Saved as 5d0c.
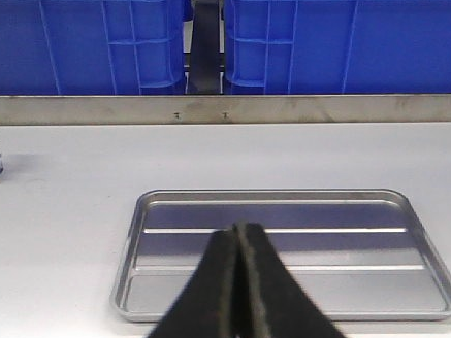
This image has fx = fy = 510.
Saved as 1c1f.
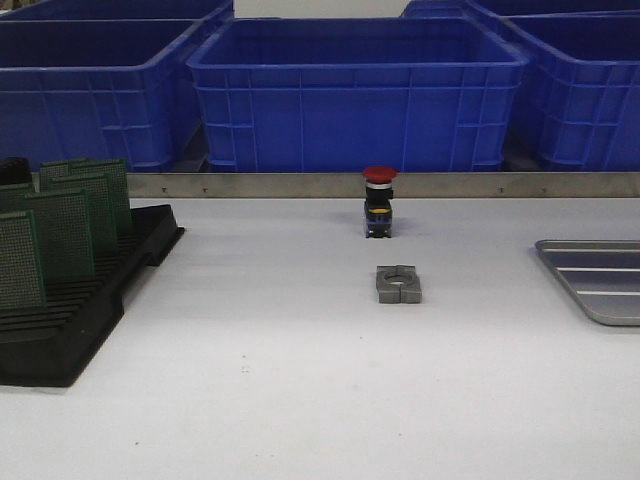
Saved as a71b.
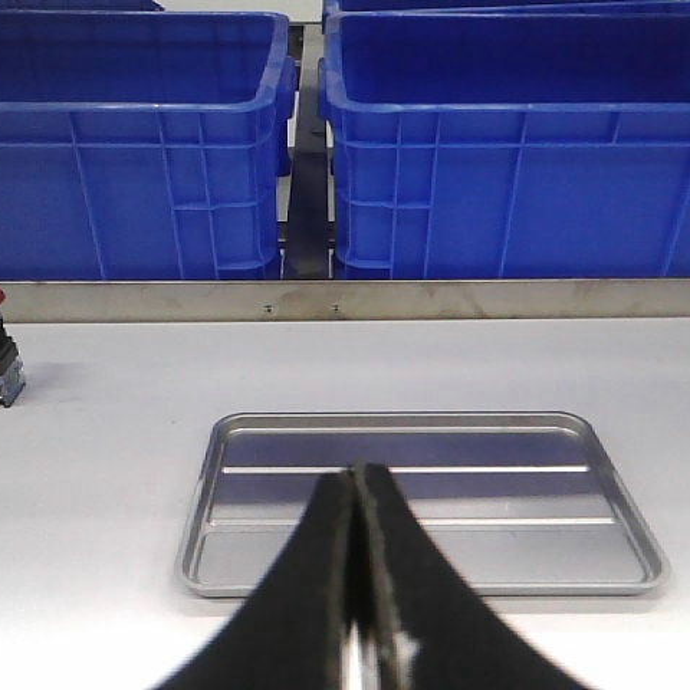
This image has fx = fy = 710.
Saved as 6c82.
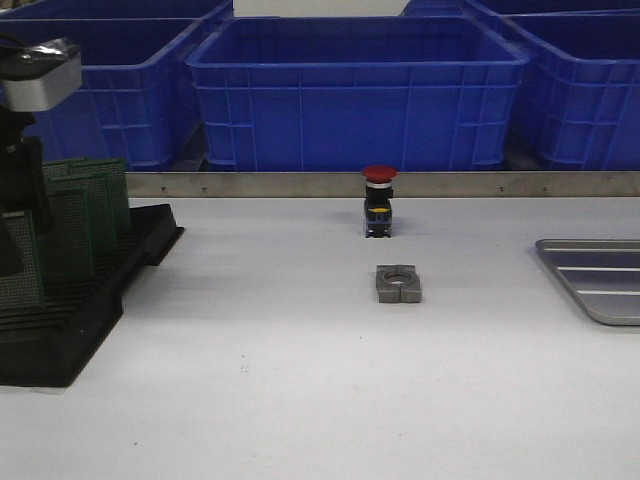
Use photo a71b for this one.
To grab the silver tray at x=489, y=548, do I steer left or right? right
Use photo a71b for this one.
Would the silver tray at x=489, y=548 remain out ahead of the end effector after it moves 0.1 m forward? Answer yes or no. yes
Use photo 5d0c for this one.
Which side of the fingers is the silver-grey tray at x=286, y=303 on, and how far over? right by 0.006 m
